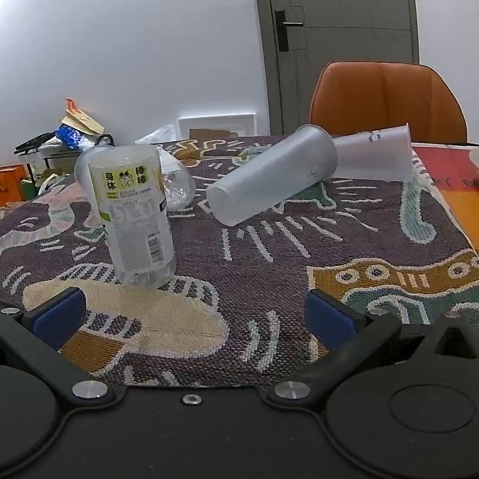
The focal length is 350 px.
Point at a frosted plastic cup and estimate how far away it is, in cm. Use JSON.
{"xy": [303, 158], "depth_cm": 42.0}
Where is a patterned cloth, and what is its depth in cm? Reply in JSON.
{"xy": [375, 244], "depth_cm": 31.8}
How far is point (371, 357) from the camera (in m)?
0.066
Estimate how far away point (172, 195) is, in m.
0.447
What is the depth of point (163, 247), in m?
0.301
